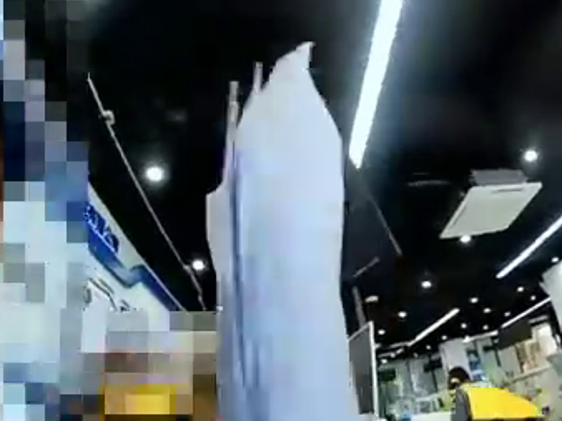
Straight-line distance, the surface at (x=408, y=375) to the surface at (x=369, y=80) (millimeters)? About 4314 mm.
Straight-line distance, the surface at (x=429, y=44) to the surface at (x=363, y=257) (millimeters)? About 1884 mm.
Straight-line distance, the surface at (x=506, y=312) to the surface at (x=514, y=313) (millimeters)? About 151 mm.
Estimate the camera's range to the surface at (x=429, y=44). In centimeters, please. 202.8 cm.
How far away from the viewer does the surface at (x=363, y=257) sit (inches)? 34.0 in from the camera.
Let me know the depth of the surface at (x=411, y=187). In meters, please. It's about 3.233 m away.
